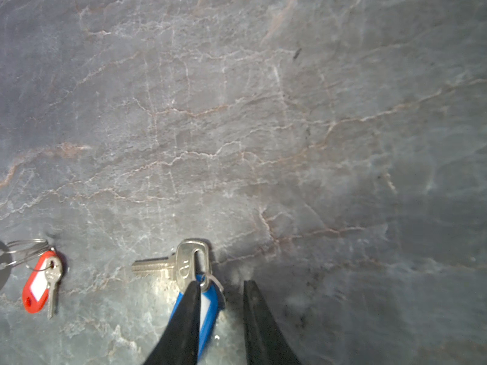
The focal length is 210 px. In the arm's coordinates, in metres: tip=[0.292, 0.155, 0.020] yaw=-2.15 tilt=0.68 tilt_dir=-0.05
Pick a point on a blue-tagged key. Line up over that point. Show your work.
Blue-tagged key: at (191, 262)
Going straight down, the gripper lands at: (224, 286)
Gap right in the image ≈ -0.019 m
Gap up in the image ≈ 0.008 m
Image right, in the arm's axes = (cos(yaw), sin(yaw)) = (cos(-2.15), sin(-2.15)) = (-0.547, -0.837)
Image up, in the arm's axes = (-sin(yaw), cos(yaw)) = (0.837, -0.547)
Move = gap right * image right + gap up * image up = -0.019 * (-0.547, -0.837) + 0.008 * (0.837, -0.547) = (0.017, 0.012) m
Goal = tip + move = (0.292, 0.155) + (0.017, 0.012) = (0.309, 0.167) m
Length of the move = sqrt(0.017^2 + 0.012^2) = 0.021 m
Lined up before moving (within 0.02 m)? 0.021 >= 0.02, so no
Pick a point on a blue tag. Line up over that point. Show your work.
Blue tag: at (208, 315)
Going straight down, the gripper lands at: (224, 286)
Gap right in the image ≈ -0.006 m
Gap up in the image ≈ -0.012 m
Image right, in the arm's axes = (cos(yaw), sin(yaw)) = (cos(-2.15), sin(-2.15)) = (-0.547, -0.837)
Image up, in the arm's axes = (-sin(yaw), cos(yaw)) = (0.837, -0.547)
Move = gap right * image right + gap up * image up = -0.006 * (-0.547, -0.837) + (-0.012) * (0.837, -0.547) = (-0.007, 0.012) m
Goal = tip + move = (0.292, 0.155) + (-0.007, 0.012) = (0.285, 0.167) m
Length of the move = sqrt((-0.007)^2 + 0.012^2) = 0.014 m
Lined up before moving (within 0.02 m)? 0.014 < 0.02, so yes
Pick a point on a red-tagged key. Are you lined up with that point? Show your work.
Red-tagged key: at (53, 277)
Going straight down, the gripper lands at: (224, 286)
Gap right in the image ≈ -0.133 m
Gap up in the image ≈ -0.013 m (as if seen from straight overhead; perspective puts the point's pixel above the landing spot)
Image right, in the arm's axes = (cos(yaw), sin(yaw)) = (cos(-2.15), sin(-2.15)) = (-0.547, -0.837)
Image up, in the arm's axes = (-sin(yaw), cos(yaw)) = (0.837, -0.547)
Move = gap right * image right + gap up * image up = -0.133 * (-0.547, -0.837) + (-0.013) * (0.837, -0.547) = (0.062, 0.118) m
Goal = tip + move = (0.292, 0.155) + (0.062, 0.118) = (0.354, 0.273) m
Length of the move = sqrt(0.062^2 + 0.118^2) = 0.133 m
Lined up (within 0.02 m)? 0.133 >= 0.02, so no
